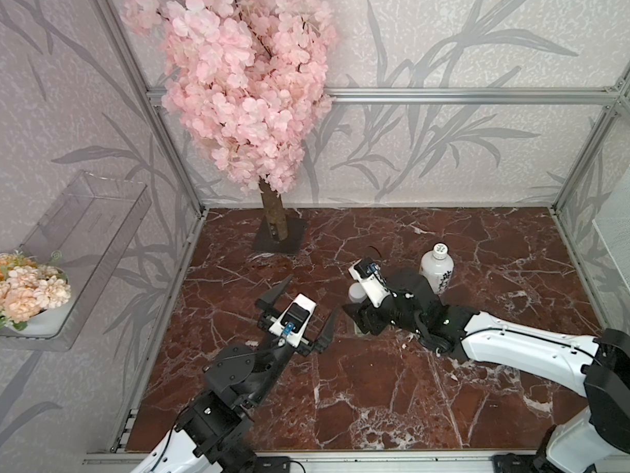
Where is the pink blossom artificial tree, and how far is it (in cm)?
(262, 108), 65.0 cm
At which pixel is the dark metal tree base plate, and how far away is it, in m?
(264, 241), 1.135 m
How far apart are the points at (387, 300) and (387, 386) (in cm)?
26.9
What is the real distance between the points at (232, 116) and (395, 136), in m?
0.53
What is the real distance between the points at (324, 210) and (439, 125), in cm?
44.1
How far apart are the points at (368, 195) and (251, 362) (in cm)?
81.7
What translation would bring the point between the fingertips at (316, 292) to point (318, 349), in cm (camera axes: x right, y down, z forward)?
0.8, 9.3, -3.0
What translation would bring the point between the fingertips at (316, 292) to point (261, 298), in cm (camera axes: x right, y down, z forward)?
-8.2, 0.1, -6.3
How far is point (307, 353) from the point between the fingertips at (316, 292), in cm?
10.9
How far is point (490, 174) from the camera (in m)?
1.19
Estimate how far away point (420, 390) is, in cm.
86.5
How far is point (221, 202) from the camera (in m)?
1.26
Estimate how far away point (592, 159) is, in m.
1.09
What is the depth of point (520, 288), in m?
1.04
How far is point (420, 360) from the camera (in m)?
0.91
